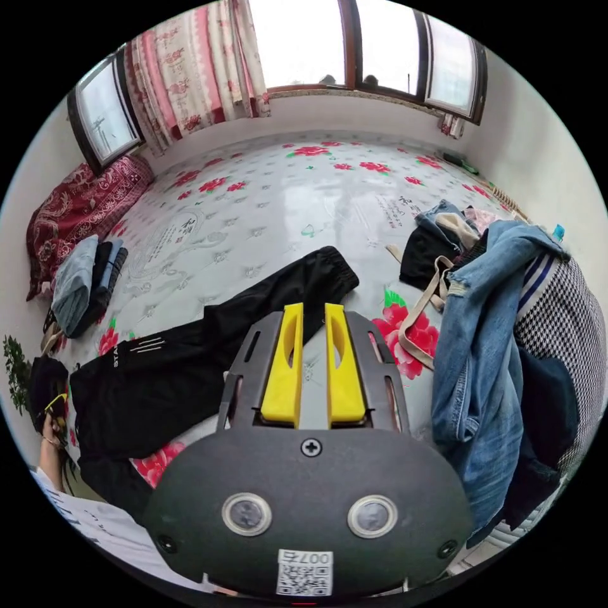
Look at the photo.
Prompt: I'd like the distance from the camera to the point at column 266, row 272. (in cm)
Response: Approx. 39.3 centimetres

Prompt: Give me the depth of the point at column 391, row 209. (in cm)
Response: Approx. 48.6 centimetres

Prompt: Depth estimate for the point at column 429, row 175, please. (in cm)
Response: Approx. 66.1 centimetres

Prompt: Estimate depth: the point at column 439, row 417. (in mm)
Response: Approx. 156 millimetres

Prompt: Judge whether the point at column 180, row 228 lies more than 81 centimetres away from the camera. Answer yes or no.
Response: No

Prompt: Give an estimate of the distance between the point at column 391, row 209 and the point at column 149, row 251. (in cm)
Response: Approx. 88.5 centimetres

